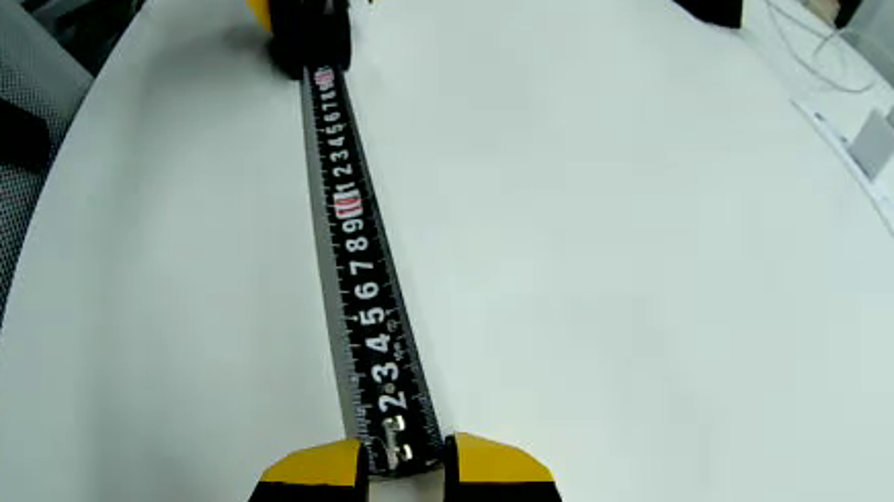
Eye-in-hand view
How much is the width of the tape measure, in cm? No need to be exact.
3 cm
